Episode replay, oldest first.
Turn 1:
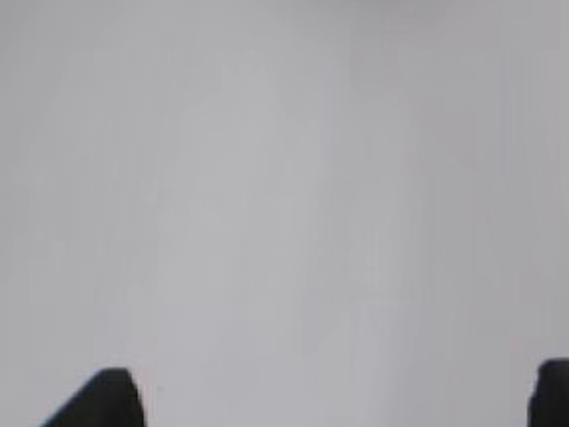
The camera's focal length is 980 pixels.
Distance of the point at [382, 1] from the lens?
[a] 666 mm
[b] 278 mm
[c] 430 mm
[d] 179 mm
[c] 430 mm
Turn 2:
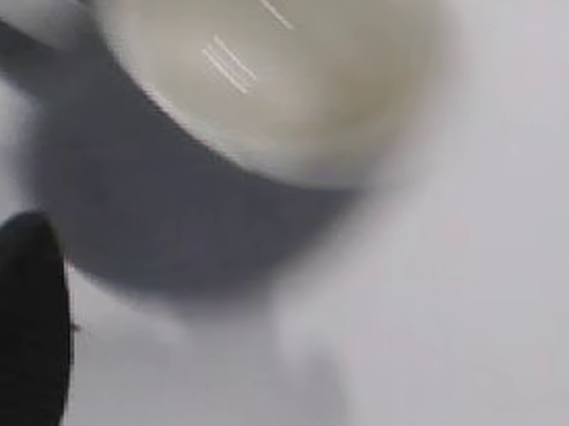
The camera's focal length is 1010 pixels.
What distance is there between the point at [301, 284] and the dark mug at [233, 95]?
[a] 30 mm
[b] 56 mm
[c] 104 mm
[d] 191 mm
[b] 56 mm
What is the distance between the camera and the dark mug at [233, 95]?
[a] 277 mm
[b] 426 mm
[a] 277 mm
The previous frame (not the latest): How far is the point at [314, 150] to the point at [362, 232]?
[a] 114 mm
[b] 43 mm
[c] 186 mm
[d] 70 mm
[b] 43 mm
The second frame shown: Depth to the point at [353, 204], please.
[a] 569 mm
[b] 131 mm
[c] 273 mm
[c] 273 mm
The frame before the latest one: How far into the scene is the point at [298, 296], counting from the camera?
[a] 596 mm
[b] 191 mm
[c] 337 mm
[c] 337 mm
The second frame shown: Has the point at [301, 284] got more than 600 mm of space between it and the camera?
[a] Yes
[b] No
[b] No
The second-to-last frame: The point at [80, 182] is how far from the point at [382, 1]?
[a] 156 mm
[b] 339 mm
[a] 156 mm
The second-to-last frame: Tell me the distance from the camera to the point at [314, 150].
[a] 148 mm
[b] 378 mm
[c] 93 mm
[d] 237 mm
[b] 378 mm
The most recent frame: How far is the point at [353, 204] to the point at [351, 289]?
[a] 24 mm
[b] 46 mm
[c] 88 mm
[a] 24 mm
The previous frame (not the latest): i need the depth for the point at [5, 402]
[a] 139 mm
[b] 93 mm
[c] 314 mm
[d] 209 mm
[c] 314 mm
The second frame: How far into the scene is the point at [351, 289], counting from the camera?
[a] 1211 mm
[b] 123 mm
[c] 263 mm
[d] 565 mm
[c] 263 mm
